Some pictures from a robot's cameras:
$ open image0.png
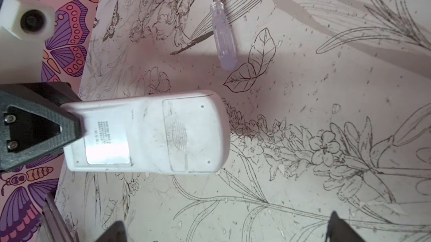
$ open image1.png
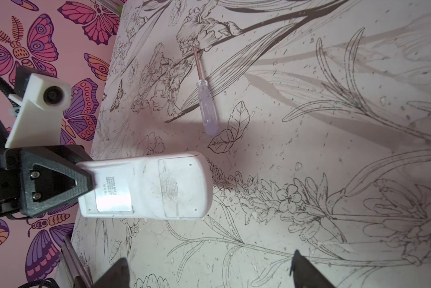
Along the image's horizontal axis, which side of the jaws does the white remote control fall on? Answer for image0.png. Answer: Left.
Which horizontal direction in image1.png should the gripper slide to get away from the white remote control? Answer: Right.
